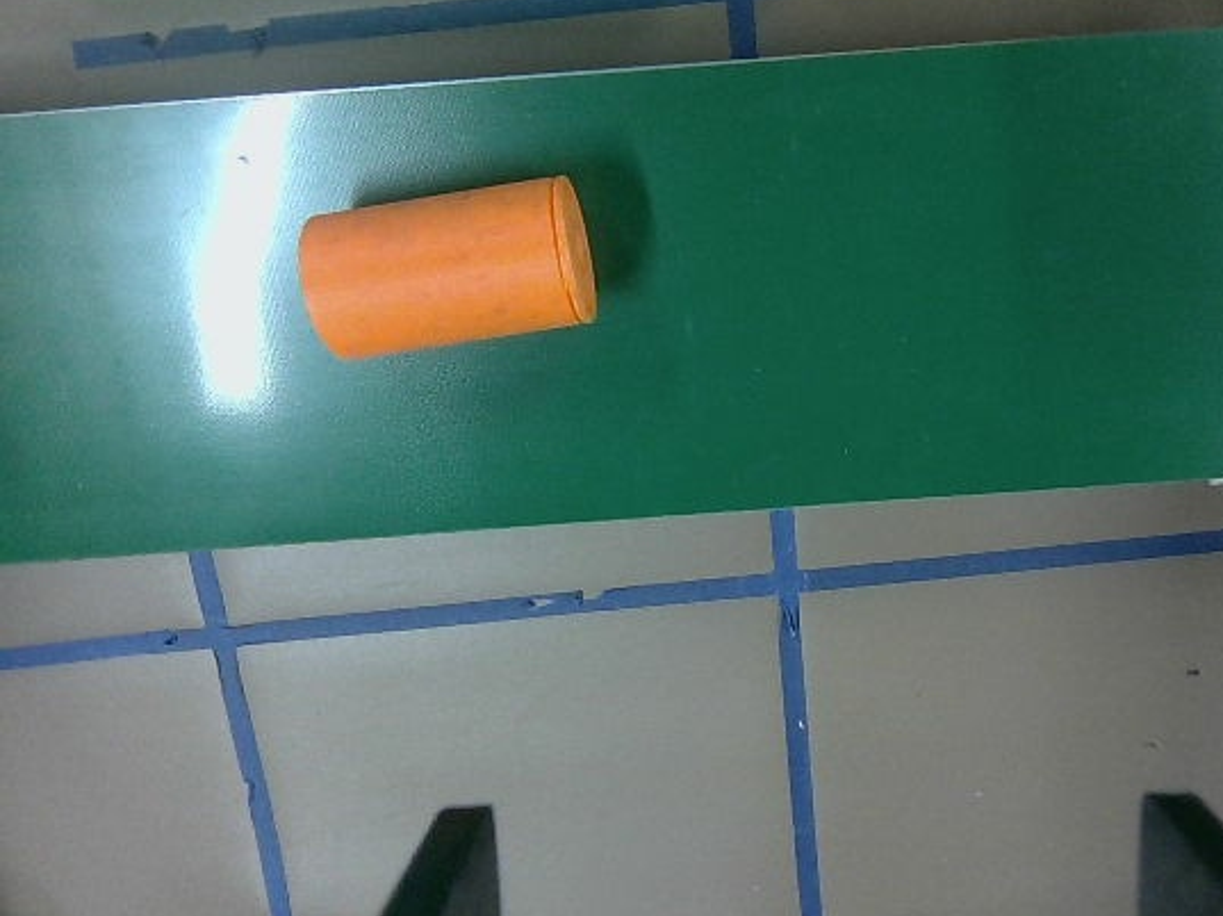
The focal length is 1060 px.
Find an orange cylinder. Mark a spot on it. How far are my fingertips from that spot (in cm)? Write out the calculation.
Where the fingertips would meet: at (811, 823), depth: about 16.0 cm
Orange cylinder: at (488, 260), depth: about 31.7 cm
Ahead = object depth - fingertip depth = 31.7 - 16.0 = 15.7 cm
Right of the fingertips: about -8.5 cm
Down from the fingertips: about -11.2 cm
Total distance = sqrt(ahead^2 + right^2 + down^2) = sqrt(15.7^2 + (-8.5)^2 + (-11.2)^2) = 21.1 cm
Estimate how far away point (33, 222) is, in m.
0.341
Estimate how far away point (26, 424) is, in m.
0.357
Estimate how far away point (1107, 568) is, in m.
0.455
